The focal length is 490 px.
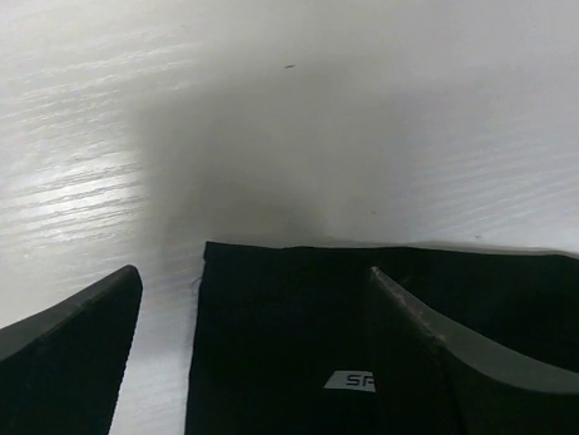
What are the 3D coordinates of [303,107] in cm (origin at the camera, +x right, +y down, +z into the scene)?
(0.4, -3.5, 15.5)

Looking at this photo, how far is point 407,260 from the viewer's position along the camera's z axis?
169mm

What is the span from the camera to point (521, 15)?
0.154 meters

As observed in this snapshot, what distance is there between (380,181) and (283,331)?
6.1 cm

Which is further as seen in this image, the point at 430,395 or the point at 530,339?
the point at 530,339

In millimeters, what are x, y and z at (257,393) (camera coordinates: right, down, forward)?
(-12, 63, 176)

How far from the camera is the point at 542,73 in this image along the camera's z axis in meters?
0.159

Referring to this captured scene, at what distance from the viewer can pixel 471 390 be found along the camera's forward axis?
72 mm

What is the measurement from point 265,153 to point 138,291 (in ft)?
0.192

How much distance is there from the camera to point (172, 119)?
0.152 meters

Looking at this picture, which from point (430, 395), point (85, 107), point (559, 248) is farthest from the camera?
point (559, 248)

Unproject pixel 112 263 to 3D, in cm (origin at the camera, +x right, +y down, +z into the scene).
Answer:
(-5.9, 1.5, 16.2)

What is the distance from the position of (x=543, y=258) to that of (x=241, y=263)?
4.11 inches

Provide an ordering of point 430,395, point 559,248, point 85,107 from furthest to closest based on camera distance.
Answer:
1. point 559,248
2. point 85,107
3. point 430,395

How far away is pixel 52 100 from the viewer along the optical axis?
0.147 meters

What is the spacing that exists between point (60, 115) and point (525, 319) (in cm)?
17.0

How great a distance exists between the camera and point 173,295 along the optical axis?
0.546 feet

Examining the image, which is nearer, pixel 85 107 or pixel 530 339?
pixel 85 107

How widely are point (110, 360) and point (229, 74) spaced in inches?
3.51

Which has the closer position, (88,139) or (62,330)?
(62,330)

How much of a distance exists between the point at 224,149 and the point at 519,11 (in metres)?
0.101

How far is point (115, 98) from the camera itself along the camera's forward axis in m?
0.149

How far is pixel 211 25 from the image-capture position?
0.479 ft
